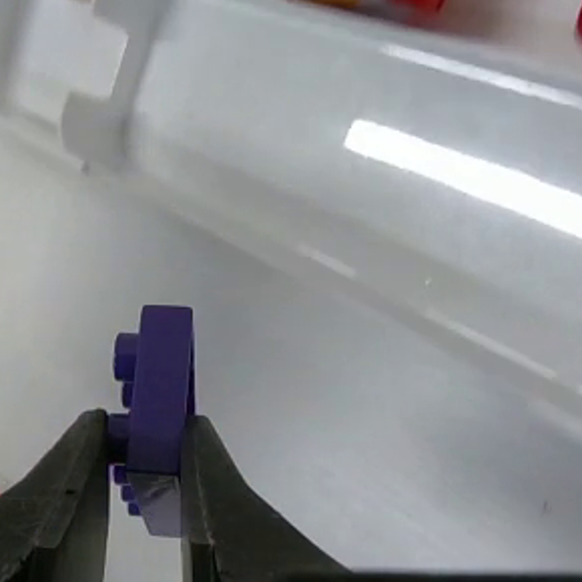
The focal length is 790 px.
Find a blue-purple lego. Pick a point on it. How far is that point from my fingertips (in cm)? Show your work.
Where the fingertips would meet: at (145, 432), depth ≈ 14.9 cm
Blue-purple lego: at (155, 356), depth ≈ 14.3 cm
Forward = object depth - fingertip depth = 14.3 - 14.9 = -0.6 cm
Right of the fingertips ≈ 0.2 cm
Down from the fingertips ≈ -1.5 cm
Straight-line distance = sqrt(forward^2 + right^2 + down^2) = sqrt((-0.6)^2 + 0.2^2 + (-1.5)^2) = 1.6 cm
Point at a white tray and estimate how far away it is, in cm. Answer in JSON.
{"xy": [580, 227], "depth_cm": 22.9}
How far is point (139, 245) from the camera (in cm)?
35.6
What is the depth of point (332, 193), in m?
0.285
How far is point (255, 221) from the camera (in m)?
0.309
